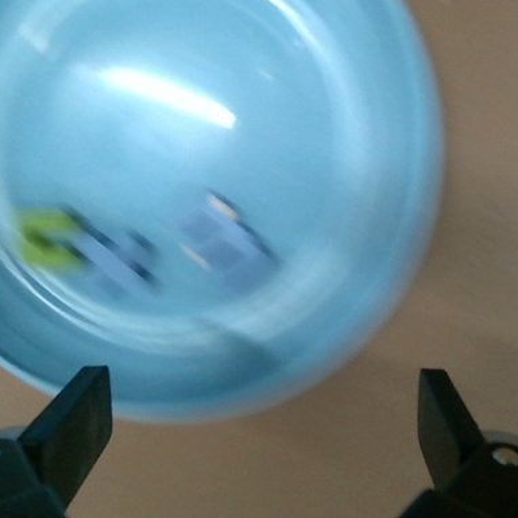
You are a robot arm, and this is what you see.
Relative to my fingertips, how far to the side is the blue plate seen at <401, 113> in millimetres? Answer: right: 47 mm
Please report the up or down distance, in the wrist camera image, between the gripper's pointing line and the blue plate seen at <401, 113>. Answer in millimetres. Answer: up: 90 mm
